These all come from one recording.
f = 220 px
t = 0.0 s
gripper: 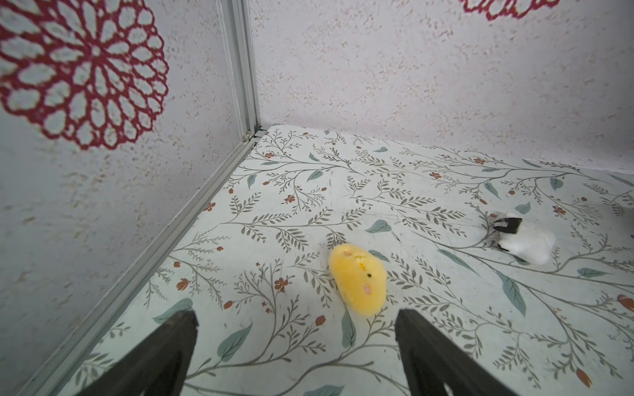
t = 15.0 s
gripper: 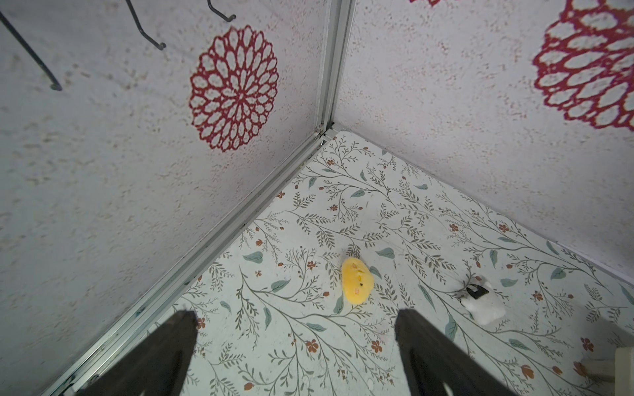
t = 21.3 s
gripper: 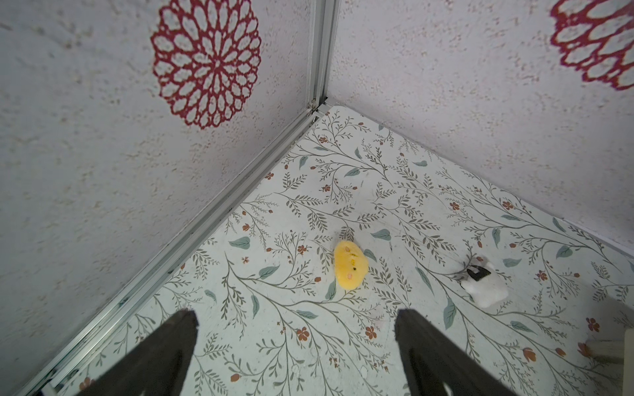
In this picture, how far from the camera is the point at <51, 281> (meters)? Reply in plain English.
The camera is 0.261 metres from the point at <51, 281>.
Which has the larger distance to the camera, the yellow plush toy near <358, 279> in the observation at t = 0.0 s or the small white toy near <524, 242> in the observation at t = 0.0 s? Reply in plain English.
My answer is the small white toy.
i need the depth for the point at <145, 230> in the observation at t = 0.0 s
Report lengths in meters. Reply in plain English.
0.297 metres.
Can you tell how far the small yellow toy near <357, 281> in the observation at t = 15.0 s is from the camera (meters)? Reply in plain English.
Close to 0.327 metres.
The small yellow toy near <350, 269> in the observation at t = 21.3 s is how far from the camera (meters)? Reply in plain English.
I'd estimate 0.304 metres.
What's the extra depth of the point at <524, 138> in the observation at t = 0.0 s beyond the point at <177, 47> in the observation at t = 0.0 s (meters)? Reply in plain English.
Approximately 0.079 metres.
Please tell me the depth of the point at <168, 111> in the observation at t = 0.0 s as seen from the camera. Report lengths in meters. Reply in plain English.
Close to 0.301 metres.
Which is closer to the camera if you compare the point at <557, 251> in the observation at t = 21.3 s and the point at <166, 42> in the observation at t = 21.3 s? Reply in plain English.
The point at <166, 42> in the observation at t = 21.3 s, it seems.
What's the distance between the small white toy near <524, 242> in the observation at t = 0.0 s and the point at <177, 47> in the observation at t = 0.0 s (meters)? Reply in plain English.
About 0.458 metres.
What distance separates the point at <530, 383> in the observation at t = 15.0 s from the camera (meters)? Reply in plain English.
Estimated at 0.291 metres.
